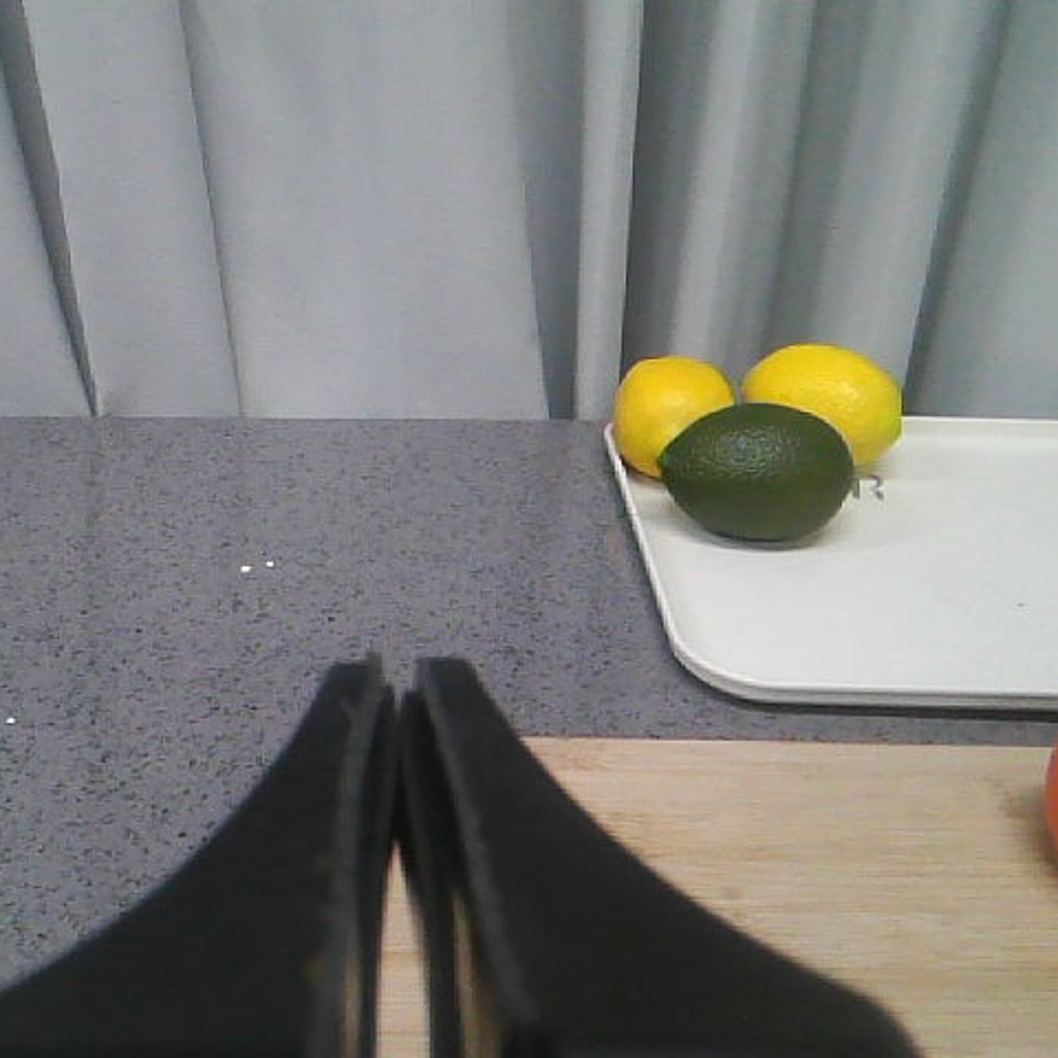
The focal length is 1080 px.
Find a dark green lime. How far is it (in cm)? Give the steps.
Pixel: (759, 472)
Opposite edges: (756, 404), (756, 538)
Apparent size = 538 - 404 = 134 px
Real size: about 6.3 cm
Distance = focal length * real size / apparent size = 1080 * 6.3 / 134 = 50.8 cm
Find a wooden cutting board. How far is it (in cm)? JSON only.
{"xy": [891, 865], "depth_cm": 32.4}
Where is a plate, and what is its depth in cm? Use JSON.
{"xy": [946, 594], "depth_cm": 48.3}
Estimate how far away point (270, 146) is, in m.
0.597
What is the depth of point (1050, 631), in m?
0.457
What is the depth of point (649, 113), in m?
0.622
